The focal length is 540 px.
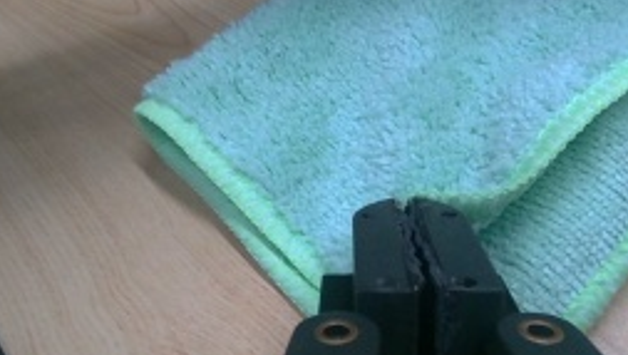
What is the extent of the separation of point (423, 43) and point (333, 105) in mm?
36

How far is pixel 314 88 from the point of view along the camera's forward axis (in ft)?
0.539

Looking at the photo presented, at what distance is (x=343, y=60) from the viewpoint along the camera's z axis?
170 millimetres

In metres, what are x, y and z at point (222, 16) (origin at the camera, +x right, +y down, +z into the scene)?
(-0.034, -0.061, 0.212)

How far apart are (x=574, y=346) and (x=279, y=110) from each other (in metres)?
0.112

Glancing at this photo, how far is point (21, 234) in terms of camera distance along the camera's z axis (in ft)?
0.523

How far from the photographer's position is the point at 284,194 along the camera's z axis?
13.2cm

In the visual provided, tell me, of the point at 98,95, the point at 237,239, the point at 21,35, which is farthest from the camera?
the point at 21,35

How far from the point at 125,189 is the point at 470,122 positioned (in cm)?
9.9

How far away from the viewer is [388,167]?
13.0cm

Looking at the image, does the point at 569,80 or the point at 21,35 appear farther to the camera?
the point at 21,35

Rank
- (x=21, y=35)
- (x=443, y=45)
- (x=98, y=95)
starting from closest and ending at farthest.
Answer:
(x=443, y=45)
(x=98, y=95)
(x=21, y=35)

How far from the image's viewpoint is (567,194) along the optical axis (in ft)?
0.381

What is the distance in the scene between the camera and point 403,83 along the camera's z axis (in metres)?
0.158

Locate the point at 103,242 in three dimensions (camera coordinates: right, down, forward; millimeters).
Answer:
(-57, 18, 149)

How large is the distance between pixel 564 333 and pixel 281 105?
11.1cm

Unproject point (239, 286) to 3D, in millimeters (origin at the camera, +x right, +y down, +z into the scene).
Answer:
(-17, 26, 128)

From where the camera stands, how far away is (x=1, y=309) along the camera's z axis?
0.468 feet

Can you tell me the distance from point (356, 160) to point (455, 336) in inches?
2.70

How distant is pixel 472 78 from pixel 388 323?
97mm

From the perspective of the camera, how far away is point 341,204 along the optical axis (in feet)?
0.406

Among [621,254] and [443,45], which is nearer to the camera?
[621,254]

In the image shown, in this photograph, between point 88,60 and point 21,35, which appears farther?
point 21,35
